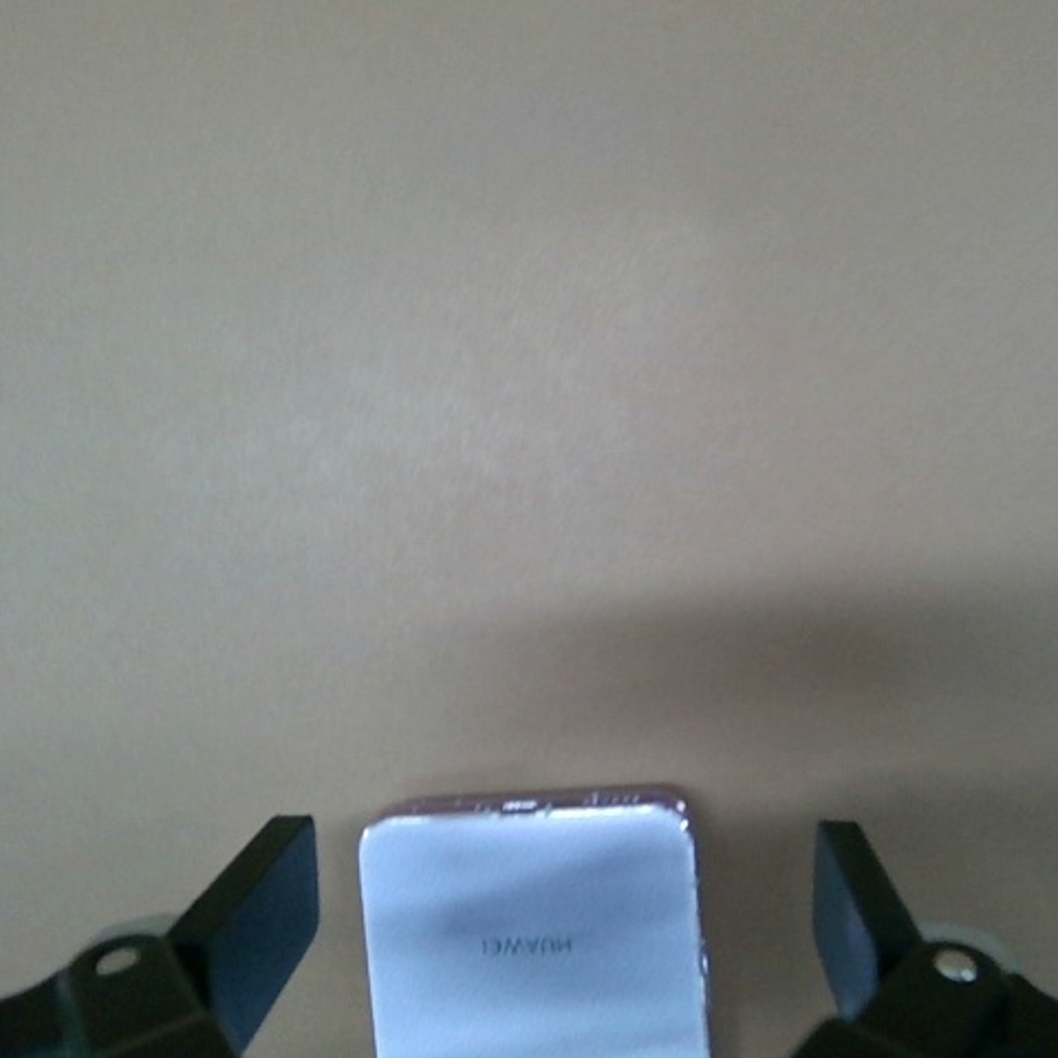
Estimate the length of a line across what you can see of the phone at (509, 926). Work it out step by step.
Physical size: about 7.4 cm
Endpoints: (366, 930), (699, 921)
Apparent size = sqrt((699 - 366)^2 + (930 - 921)^2) = 333 px
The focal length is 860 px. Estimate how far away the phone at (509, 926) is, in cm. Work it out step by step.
Distance = focal length * physical size / apparent size = 860 * 7.4 / 333 = 19.1 cm
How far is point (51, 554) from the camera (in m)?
0.21
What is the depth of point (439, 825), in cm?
18.8
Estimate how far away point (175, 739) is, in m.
0.21
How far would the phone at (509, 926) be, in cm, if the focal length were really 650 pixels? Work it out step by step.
Distance = focal length * physical size / apparent size = 650 * 7.4 / 333 = 14.4 cm
